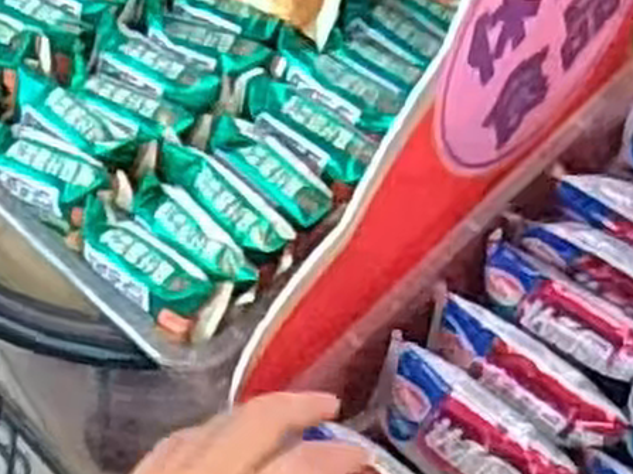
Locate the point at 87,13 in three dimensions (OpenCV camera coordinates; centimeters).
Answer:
(-10.7, -10.5, 51.2)

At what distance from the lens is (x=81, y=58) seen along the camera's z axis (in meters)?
0.498

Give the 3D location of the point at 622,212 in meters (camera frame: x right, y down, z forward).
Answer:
(0.141, -0.012, 0.524)

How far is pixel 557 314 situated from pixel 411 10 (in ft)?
0.504

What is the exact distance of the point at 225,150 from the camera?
47.5cm

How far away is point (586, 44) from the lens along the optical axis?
20.79 inches

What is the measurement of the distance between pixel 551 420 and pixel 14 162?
0.256 meters

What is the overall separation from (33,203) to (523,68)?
0.220 m

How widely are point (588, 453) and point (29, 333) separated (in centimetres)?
33.9

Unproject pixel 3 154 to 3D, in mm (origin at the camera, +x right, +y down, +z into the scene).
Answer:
(-135, -35, 472)

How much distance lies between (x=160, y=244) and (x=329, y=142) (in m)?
0.086

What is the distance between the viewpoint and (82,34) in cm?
50.5

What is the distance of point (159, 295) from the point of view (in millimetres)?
448

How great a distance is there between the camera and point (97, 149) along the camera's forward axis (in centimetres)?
47.5

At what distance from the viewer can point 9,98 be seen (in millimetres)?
495

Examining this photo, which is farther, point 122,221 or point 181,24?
point 181,24

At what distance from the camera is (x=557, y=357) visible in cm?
50.2

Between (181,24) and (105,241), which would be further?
(181,24)

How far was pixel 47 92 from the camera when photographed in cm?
48.8

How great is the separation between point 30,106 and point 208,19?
92 millimetres
